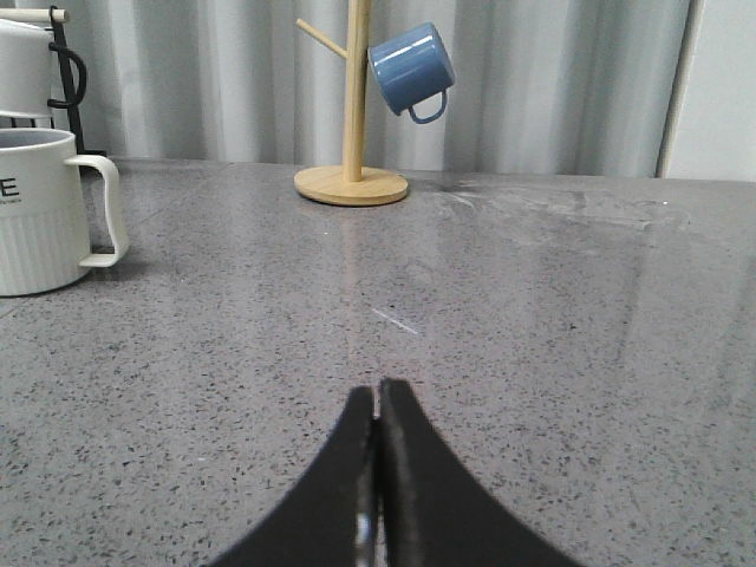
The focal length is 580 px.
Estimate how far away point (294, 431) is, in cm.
26.3
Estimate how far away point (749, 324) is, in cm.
37.7
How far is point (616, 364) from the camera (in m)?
0.325
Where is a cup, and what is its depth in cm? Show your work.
Pixel: (410, 65)
Edges: (381, 93), (449, 62)
Apparent span = √((449 - 381)² + (93 - 62)²) = 75 px
True span ≈ 7.1 cm
Depth = focal length × true span / apparent span = 580 × 7.1 / 75 = 54.9 cm
